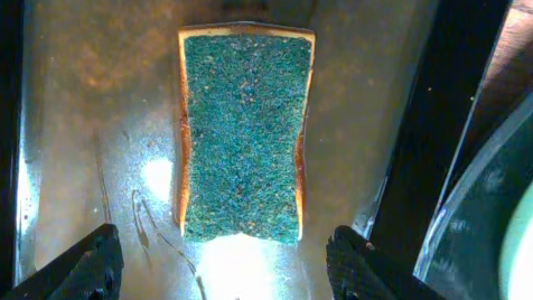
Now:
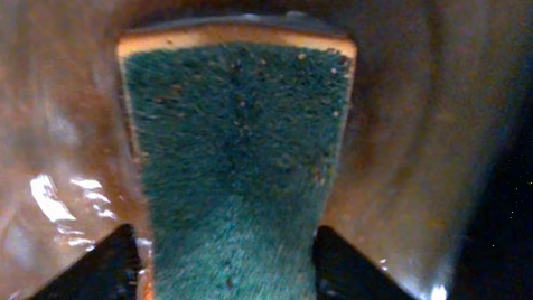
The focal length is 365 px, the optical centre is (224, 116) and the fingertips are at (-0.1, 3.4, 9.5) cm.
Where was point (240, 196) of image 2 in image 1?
[248, 129]
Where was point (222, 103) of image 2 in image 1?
[237, 69]
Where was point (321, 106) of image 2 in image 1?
[296, 68]
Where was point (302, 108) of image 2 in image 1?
[285, 70]
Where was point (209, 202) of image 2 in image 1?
[227, 129]
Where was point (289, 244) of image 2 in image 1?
[279, 153]
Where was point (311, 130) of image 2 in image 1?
[291, 82]
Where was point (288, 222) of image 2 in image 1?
[278, 139]
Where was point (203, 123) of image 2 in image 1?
[226, 79]
